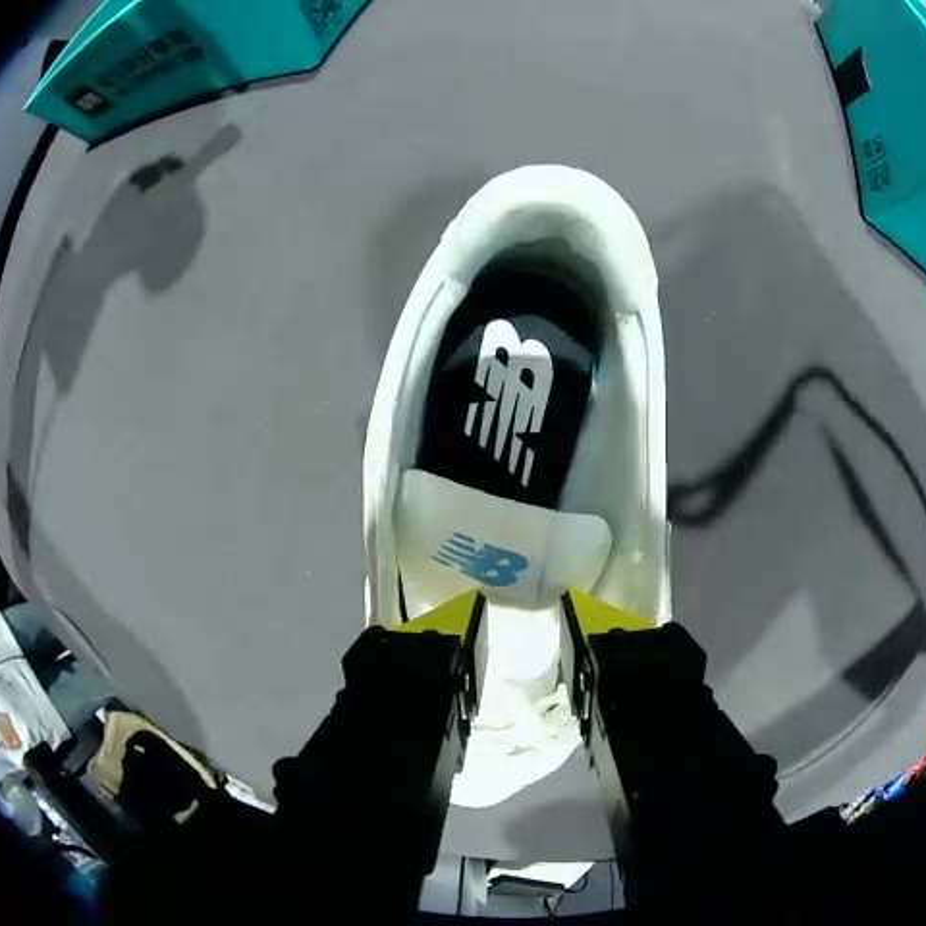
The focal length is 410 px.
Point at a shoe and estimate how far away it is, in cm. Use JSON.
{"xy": [517, 433], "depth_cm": 15.3}
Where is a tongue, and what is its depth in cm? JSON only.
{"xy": [465, 539], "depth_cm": 11.4}
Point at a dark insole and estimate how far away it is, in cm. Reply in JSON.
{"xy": [517, 357], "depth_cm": 14.8}
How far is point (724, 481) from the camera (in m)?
0.20
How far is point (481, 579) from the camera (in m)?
0.11
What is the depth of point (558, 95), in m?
0.17
